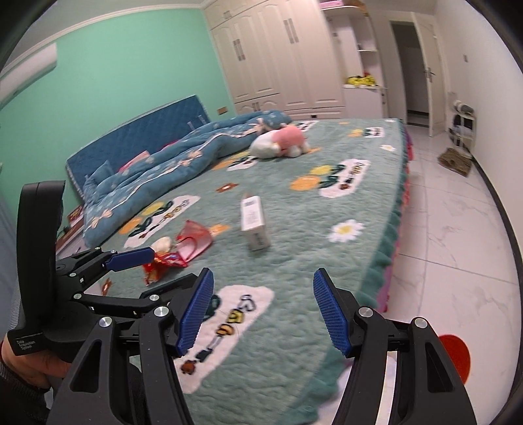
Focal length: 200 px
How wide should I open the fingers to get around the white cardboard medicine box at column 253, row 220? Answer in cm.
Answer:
4.8 cm wide.
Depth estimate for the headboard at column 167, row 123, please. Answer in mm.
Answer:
Looks like 1913 mm.
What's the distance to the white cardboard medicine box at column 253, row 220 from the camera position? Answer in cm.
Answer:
Roughly 40.8 cm from the viewpoint.
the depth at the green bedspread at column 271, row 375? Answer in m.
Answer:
0.199 m or so.
